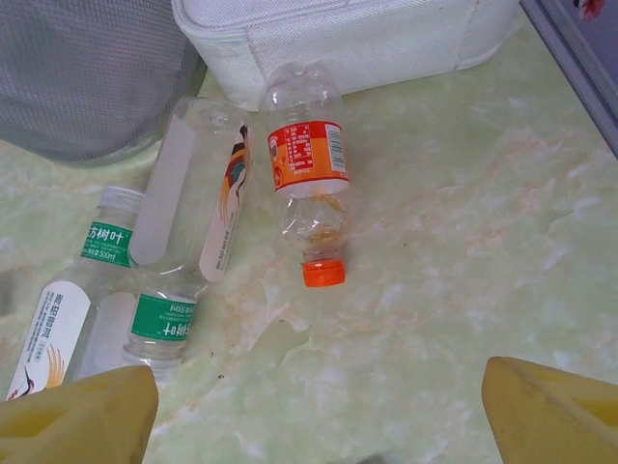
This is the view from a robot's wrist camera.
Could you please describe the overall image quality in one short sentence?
The image is somewhat soft and grainy, but the main objects are easy to make out.

Camera-to-orange-capped bottle at (x=307, y=184) range? Report lengths in cm.
25.1

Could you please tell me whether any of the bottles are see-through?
Yes, they are.

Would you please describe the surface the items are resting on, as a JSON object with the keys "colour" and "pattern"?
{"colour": "pale green", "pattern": "marbled"}

